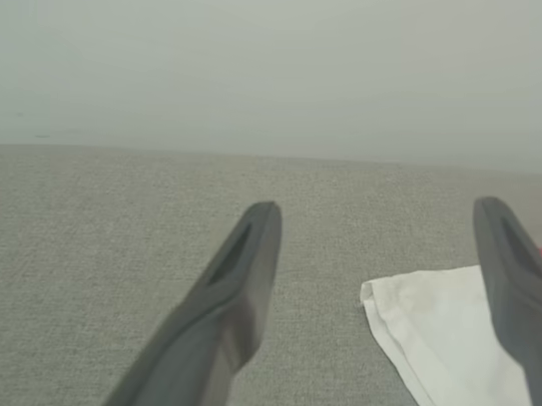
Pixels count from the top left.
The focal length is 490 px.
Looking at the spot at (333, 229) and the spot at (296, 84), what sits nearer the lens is the spot at (333, 229).
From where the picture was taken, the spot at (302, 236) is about 33.9cm away.
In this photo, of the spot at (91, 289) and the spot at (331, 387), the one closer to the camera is the spot at (331, 387).
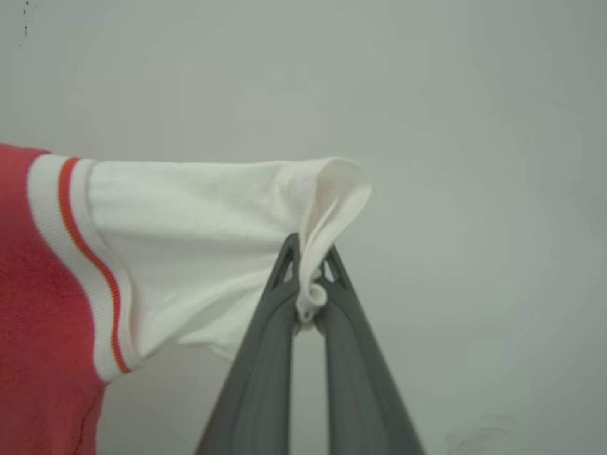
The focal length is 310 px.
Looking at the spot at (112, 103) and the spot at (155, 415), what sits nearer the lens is the spot at (112, 103).
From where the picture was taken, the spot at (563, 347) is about 38.4cm away.
